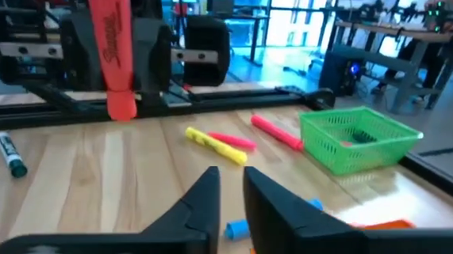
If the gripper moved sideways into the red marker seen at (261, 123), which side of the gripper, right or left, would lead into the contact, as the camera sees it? right
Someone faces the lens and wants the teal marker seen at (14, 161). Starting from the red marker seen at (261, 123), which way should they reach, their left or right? right
